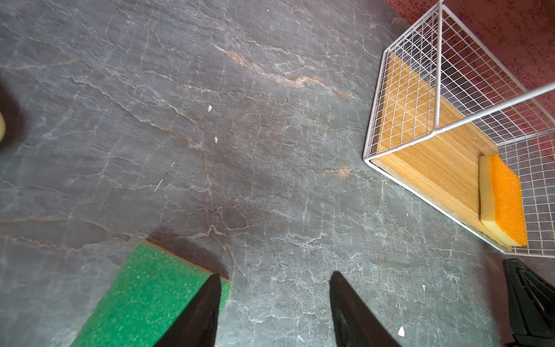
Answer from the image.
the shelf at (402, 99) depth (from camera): 28.1 centimeters
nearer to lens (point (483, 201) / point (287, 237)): point (287, 237)
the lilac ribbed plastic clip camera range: can't see any lilac ribbed plastic clip
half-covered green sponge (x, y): (144, 297)
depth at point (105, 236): 13.2 centimeters
